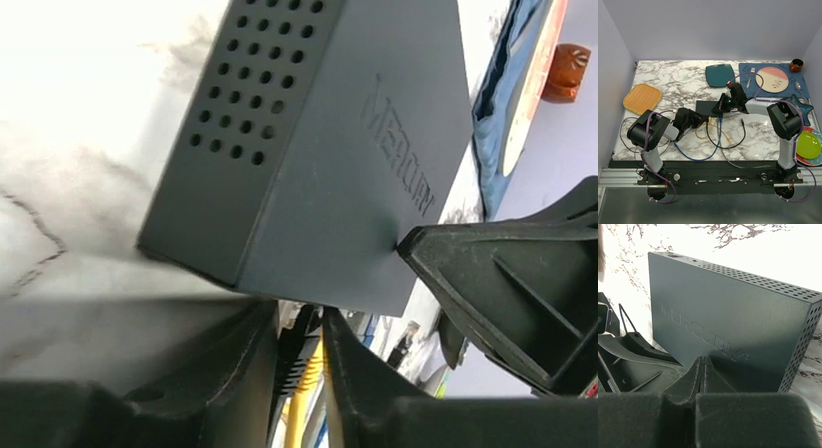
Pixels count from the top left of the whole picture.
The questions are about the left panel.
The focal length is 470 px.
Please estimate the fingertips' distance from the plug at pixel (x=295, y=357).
13 millimeters
